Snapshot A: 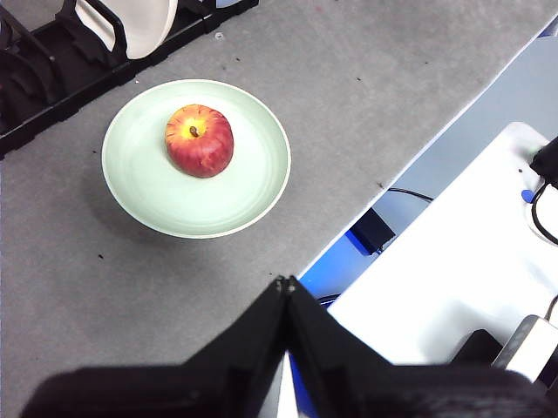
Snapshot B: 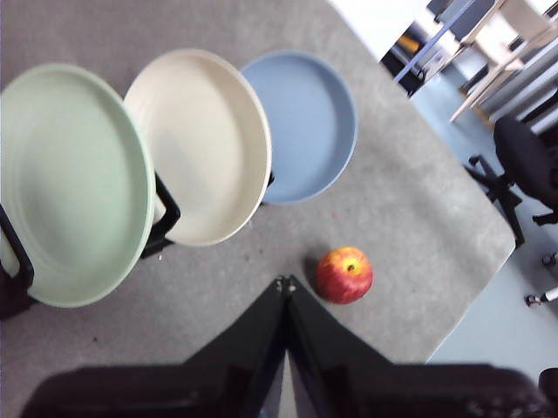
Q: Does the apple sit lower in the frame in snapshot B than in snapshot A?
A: yes
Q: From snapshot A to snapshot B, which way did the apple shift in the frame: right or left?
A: right
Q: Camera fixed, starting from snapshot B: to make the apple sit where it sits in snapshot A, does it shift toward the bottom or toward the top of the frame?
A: toward the top
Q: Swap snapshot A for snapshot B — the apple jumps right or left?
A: right
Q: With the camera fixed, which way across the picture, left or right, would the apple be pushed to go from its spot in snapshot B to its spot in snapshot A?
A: left
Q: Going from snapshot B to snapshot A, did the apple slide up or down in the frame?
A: up
